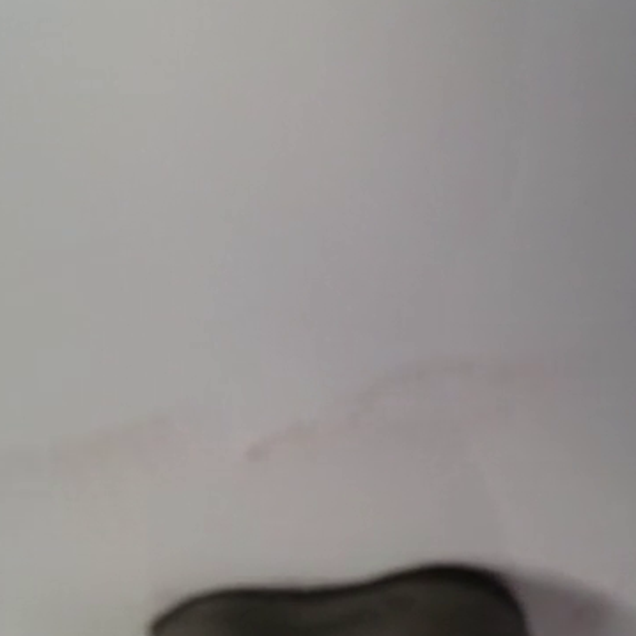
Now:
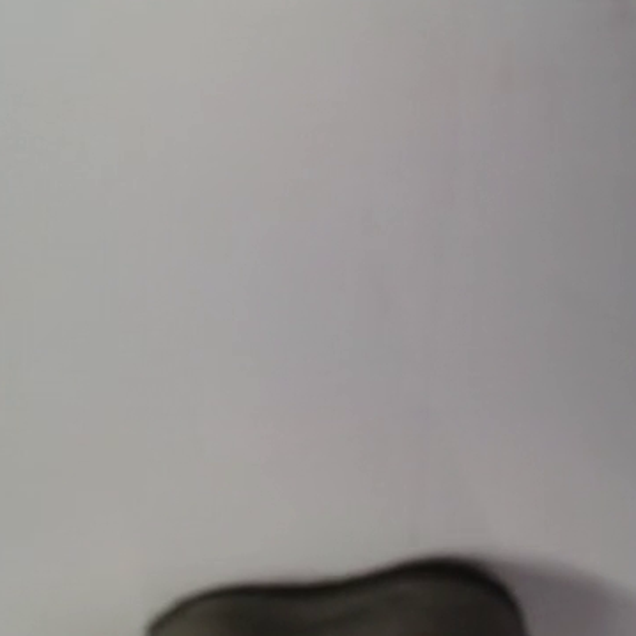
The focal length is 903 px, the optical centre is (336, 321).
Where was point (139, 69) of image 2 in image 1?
out of view
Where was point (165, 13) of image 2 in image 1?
out of view
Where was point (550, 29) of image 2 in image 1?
out of view
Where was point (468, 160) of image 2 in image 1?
out of view
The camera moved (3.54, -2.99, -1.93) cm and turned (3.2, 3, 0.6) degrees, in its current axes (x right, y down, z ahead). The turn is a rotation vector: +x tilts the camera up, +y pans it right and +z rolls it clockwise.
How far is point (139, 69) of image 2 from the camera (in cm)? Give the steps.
In image 1: out of view, so can't triangulate
Estimated depth ~ 6.1 cm
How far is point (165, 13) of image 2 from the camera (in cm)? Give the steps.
In image 1: out of view, so can't triangulate
Estimated depth ~ 5.9 cm
